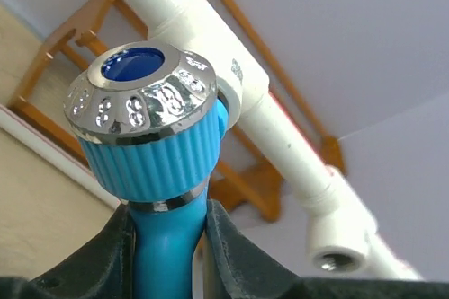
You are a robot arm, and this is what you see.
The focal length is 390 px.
- How long is a straight line from the fingertips to the blue faucet at (155, 157)?
- It's 61mm.
